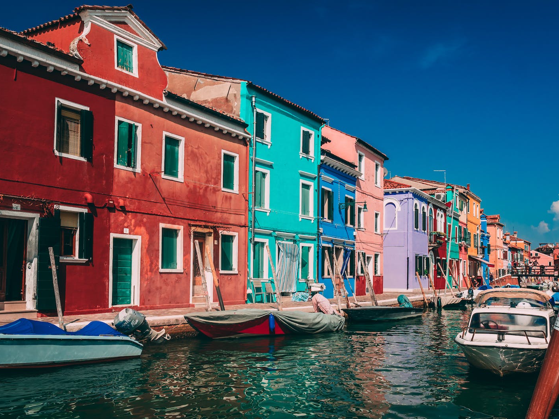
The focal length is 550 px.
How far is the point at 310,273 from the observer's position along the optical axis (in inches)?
1052

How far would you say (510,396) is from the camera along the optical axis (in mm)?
9741

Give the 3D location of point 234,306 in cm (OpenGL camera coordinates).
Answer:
(-166, -360, -2038)

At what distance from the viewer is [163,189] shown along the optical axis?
60.3 ft

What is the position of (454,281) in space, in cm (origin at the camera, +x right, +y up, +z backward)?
(1305, -536, -4079)

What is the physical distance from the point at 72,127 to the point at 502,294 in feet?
42.3

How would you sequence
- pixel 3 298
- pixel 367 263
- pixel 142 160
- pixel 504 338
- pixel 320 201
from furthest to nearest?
pixel 367 263
pixel 320 201
pixel 142 160
pixel 3 298
pixel 504 338

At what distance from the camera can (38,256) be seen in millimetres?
14338

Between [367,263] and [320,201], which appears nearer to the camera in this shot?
[320,201]

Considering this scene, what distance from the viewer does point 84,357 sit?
11516 mm

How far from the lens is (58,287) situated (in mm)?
13585

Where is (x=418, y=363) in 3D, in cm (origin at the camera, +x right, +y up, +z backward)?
(331, -368, -1308)

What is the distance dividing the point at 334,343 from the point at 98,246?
7.55 m

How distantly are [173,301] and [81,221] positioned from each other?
448 centimetres

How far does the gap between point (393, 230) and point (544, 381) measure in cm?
3405

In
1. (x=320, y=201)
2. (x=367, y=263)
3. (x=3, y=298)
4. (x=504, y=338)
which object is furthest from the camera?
(x=367, y=263)

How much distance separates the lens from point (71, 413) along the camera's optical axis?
8090 mm

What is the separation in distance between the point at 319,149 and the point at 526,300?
1521 centimetres

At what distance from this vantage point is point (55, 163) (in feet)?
49.4

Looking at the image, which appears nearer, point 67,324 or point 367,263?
point 67,324

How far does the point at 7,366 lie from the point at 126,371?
2208 mm

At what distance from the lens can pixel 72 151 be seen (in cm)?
1571

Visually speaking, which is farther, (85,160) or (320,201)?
(320,201)
